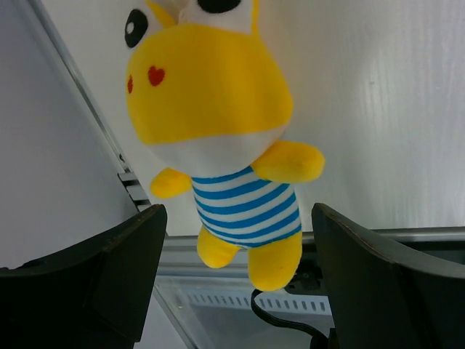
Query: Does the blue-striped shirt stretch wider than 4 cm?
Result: yep
